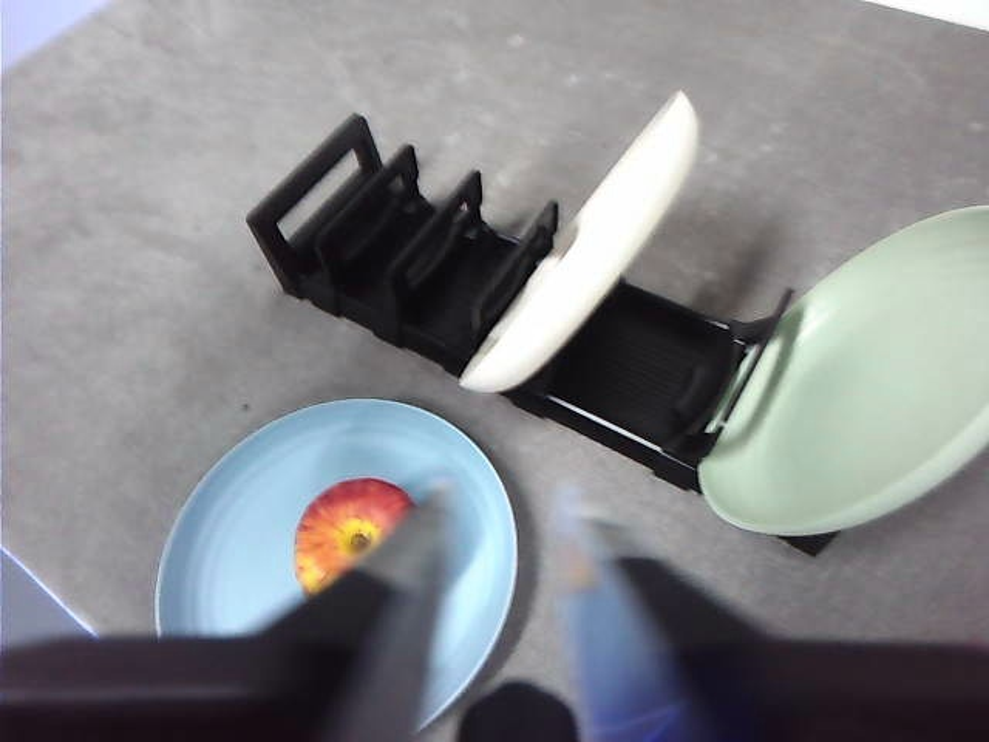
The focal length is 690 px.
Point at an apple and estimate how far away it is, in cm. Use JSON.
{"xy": [356, 513], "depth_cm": 35.8}
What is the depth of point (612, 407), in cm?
45.0
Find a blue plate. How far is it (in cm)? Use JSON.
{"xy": [224, 571], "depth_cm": 40.8}
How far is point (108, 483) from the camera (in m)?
0.448
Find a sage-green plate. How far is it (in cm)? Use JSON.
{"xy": [863, 408], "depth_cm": 35.3}
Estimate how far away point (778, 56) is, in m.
0.624
